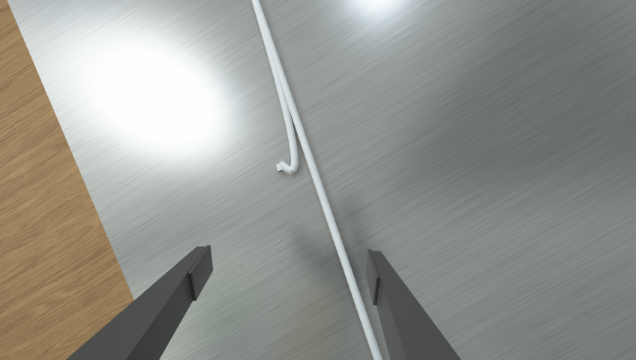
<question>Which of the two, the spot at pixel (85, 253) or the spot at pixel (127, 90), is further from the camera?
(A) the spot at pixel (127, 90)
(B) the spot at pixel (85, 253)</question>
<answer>(B) the spot at pixel (85, 253)</answer>
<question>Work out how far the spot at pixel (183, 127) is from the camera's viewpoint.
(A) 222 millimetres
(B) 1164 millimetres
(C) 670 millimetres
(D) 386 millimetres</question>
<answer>(A) 222 millimetres</answer>
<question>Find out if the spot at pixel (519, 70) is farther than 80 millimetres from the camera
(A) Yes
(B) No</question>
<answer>(A) Yes</answer>
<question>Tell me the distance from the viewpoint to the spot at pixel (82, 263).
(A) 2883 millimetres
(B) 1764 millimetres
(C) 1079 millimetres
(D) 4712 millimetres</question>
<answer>(C) 1079 millimetres</answer>
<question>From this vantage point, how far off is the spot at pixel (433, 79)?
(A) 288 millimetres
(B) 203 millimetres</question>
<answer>(B) 203 millimetres</answer>
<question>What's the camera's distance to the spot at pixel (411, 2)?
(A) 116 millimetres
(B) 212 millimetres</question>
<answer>(B) 212 millimetres</answer>
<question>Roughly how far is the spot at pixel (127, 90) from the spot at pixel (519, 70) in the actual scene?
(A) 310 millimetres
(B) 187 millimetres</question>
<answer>(A) 310 millimetres</answer>
